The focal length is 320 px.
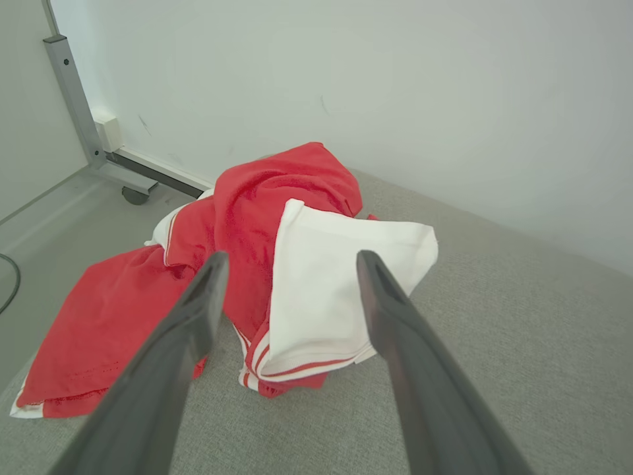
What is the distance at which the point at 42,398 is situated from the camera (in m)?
0.197

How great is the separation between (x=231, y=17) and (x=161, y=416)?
65.5 cm

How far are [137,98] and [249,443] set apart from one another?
0.793 meters

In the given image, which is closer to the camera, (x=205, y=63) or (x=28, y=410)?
(x=28, y=410)

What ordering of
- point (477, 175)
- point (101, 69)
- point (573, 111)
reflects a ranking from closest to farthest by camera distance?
1. point (573, 111)
2. point (477, 175)
3. point (101, 69)

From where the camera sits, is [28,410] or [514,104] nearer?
[28,410]

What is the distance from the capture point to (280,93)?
1.973ft

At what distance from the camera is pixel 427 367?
0.224 feet

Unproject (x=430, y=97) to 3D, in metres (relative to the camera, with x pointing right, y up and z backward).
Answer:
(0.180, 0.220, -0.526)

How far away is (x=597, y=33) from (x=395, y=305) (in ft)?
1.792

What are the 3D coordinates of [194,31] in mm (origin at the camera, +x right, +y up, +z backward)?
(-229, 388, -586)

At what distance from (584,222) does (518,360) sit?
0.400m

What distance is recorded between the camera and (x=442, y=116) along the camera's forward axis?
1.759ft

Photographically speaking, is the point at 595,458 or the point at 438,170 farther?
the point at 438,170

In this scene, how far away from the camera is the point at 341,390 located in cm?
24.1

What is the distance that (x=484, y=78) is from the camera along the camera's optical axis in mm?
488

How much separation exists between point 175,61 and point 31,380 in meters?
0.642

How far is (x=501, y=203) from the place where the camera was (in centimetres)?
58.4

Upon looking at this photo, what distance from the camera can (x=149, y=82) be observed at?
0.686 m

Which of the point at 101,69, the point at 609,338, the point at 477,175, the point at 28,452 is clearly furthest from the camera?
the point at 101,69

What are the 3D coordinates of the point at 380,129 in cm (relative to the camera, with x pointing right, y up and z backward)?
(11.2, 18.9, -58.0)

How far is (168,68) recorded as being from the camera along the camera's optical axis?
0.651 metres

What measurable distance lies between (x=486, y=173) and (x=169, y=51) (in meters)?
0.646
